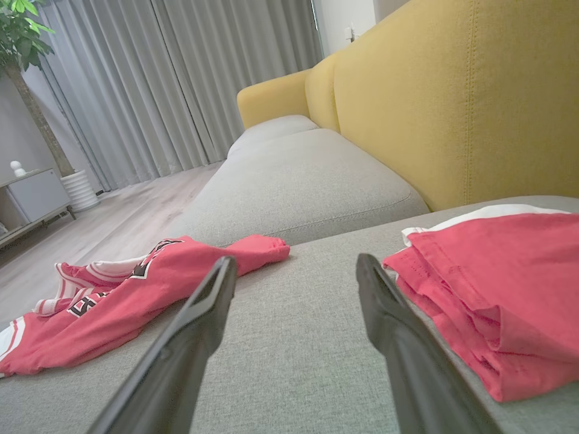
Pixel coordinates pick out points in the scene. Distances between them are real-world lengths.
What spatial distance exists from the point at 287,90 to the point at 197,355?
2.720 m

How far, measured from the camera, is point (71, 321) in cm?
30.9

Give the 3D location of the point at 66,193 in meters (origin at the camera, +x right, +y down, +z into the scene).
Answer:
(-1.975, -0.210, 2.630)

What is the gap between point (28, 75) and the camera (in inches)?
118.05

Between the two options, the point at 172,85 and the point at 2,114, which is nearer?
the point at 2,114

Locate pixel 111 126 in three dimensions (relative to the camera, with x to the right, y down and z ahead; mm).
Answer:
(-2011, -1018, 3440)

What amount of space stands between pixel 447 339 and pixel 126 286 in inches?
10.98

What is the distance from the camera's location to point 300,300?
267 mm

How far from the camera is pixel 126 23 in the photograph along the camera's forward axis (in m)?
3.106

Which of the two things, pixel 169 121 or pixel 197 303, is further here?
pixel 169 121

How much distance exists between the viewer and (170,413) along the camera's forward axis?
0.186 feet

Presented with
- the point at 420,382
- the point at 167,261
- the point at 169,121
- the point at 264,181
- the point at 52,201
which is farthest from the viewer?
the point at 169,121

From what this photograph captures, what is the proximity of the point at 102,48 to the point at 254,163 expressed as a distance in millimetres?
3252

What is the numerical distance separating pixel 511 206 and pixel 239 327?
269 millimetres

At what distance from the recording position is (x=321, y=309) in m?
0.248

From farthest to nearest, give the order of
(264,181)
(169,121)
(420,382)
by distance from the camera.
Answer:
(169,121)
(264,181)
(420,382)

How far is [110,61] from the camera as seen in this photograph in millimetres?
3216

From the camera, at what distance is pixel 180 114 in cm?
342.8

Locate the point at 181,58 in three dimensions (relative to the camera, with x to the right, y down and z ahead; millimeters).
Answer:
(-1137, -1659, 3242)

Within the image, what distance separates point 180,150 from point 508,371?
378.4 cm

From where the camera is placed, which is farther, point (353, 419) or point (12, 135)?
point (12, 135)

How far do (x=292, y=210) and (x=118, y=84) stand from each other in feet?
11.757

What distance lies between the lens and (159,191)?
9.412 ft
